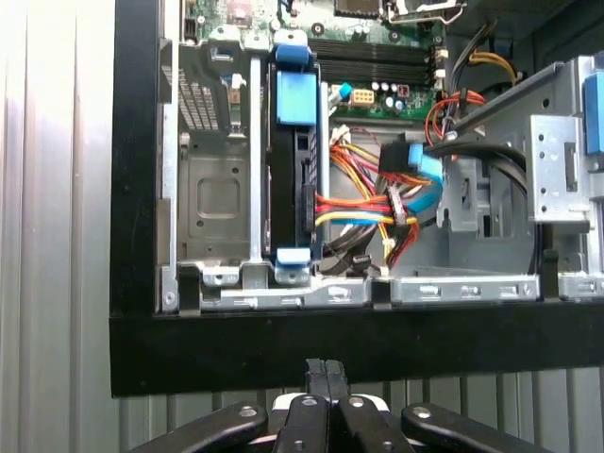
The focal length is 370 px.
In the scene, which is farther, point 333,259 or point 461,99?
point 461,99

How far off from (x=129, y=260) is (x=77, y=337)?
210 millimetres

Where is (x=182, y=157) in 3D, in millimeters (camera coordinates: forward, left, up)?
(332, 107, 66)

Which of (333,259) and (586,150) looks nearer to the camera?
(586,150)

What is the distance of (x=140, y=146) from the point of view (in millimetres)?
164

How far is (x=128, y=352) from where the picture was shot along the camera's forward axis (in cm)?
15.9

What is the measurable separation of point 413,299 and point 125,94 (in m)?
0.17

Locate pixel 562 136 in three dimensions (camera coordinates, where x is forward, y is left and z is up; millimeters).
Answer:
(209, -147, 54)

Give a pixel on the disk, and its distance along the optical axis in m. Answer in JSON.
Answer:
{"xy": [293, 170], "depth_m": 0.195}

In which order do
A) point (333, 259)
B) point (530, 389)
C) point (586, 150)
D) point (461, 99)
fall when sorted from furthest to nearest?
point (530, 389) → point (461, 99) → point (333, 259) → point (586, 150)

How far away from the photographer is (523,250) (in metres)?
0.26

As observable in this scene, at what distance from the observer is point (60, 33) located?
0.33 meters

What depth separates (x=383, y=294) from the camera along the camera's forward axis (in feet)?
0.60

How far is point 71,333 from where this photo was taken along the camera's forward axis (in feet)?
1.04

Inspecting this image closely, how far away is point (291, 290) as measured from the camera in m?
0.18

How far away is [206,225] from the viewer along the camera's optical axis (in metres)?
0.33

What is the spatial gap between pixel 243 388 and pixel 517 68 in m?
0.41

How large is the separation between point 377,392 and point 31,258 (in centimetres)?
32.5
